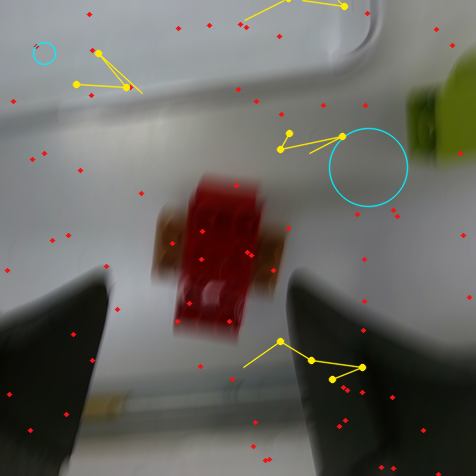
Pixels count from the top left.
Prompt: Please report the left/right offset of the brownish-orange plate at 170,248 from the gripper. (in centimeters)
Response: 1.5 cm to the left or so.

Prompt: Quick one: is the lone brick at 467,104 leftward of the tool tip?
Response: no

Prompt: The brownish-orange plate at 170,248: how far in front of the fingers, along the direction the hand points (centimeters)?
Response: About 3.9 cm.

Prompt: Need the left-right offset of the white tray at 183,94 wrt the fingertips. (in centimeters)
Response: 0.9 cm to the left to line up with the white tray at 183,94.

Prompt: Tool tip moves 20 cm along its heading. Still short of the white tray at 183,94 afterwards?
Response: no

